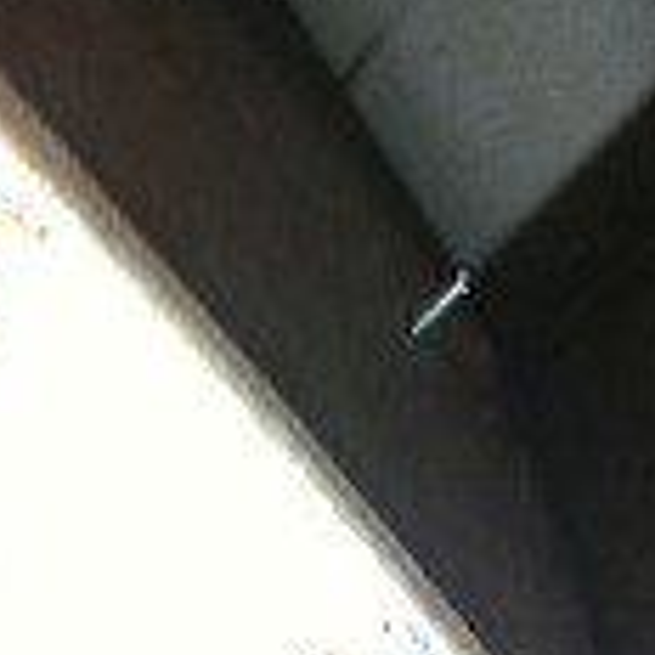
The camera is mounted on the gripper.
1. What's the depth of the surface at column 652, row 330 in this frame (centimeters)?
I'd estimate 32.0 cm.
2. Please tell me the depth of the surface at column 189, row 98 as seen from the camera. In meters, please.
Approximately 0.176 m.
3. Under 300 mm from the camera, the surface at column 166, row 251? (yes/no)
yes
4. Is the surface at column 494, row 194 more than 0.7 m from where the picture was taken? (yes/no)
no
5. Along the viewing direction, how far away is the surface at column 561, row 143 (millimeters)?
I'd estimate 324 mm.
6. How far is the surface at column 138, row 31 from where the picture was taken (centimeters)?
About 16.8 cm from the camera.
